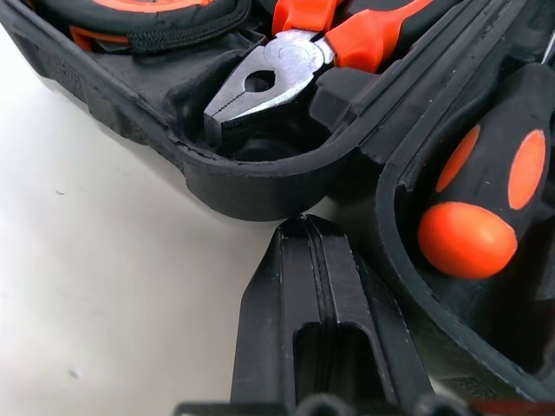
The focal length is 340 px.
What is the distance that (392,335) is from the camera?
5.9 centimetres

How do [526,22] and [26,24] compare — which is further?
[526,22]

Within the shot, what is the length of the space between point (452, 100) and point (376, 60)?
25 millimetres

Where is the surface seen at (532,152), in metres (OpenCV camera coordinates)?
(0.064, -0.014, 0.084)

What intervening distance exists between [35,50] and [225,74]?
0.052 metres

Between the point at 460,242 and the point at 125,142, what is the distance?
0.102 m

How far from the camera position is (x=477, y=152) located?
8.5 centimetres

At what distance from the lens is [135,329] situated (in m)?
0.086

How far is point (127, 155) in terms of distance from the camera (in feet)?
0.360

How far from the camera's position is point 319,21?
100 mm

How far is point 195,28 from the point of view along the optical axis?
0.099m

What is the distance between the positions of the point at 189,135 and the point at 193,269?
0.036 metres

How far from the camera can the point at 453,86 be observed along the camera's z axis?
0.088 metres

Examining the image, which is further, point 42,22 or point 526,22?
point 526,22

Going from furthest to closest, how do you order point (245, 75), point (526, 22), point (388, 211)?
point (526, 22) → point (245, 75) → point (388, 211)

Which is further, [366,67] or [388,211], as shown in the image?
[366,67]

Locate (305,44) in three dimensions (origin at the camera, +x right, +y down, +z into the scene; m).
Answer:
(0.008, -0.047, 0.096)

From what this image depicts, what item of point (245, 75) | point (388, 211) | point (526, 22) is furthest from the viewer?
point (526, 22)

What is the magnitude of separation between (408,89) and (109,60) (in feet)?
0.261

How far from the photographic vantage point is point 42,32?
0.086 m

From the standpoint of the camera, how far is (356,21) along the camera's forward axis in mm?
97

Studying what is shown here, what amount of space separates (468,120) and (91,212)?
0.111 metres

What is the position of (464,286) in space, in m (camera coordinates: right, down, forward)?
(0.047, 0.019, 0.085)
